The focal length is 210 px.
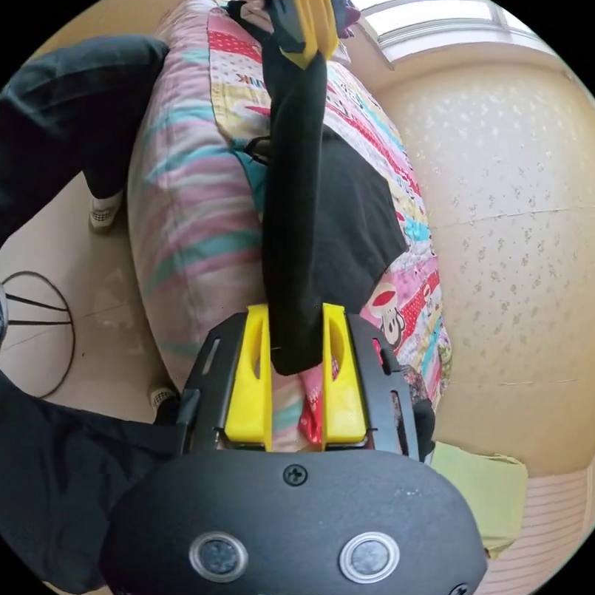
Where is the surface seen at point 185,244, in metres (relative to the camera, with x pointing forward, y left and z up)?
(0.201, 0.120, 0.059)

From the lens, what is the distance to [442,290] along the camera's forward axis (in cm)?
149.7

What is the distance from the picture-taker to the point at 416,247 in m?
0.980

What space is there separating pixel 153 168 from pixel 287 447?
1.284 ft

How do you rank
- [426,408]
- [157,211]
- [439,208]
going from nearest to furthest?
[157,211] → [426,408] → [439,208]

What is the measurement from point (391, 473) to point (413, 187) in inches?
65.05

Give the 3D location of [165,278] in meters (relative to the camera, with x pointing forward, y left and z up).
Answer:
(0.213, 0.154, 0.025)

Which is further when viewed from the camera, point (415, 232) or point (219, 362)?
point (415, 232)

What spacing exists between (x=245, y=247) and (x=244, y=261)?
15 millimetres

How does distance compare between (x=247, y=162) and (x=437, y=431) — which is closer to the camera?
(x=247, y=162)

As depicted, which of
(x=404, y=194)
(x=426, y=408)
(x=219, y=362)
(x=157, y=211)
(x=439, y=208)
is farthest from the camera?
(x=439, y=208)

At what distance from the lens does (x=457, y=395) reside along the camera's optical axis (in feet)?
4.886

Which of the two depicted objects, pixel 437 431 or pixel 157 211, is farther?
pixel 437 431

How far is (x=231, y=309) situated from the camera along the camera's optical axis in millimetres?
218

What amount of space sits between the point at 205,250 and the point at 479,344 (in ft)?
6.639

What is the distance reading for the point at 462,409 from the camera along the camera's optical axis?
145.3 centimetres

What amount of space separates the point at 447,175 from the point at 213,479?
1999 mm

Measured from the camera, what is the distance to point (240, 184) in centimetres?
21.5

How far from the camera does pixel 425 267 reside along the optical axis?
1.161 metres

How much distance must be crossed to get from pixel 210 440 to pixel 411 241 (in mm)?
1052

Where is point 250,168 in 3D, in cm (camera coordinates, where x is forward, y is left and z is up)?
(22.1, 5.5, 15.7)

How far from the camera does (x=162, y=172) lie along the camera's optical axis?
0.617 feet

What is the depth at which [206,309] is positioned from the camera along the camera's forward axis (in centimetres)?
21.6
